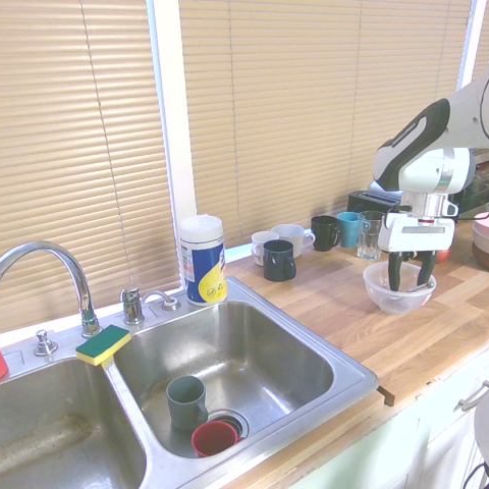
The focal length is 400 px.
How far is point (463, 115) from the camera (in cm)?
56.2
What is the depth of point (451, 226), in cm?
89.7
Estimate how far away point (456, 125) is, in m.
0.573
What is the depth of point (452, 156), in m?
0.731
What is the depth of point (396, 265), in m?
0.868
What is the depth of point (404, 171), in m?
0.737
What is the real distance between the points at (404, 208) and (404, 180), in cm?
11.4
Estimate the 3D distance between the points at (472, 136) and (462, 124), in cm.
2.1
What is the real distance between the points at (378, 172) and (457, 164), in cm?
13.5
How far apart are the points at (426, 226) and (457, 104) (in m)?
0.359
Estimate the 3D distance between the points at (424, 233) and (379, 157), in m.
0.223
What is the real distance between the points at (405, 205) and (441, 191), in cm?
10.3
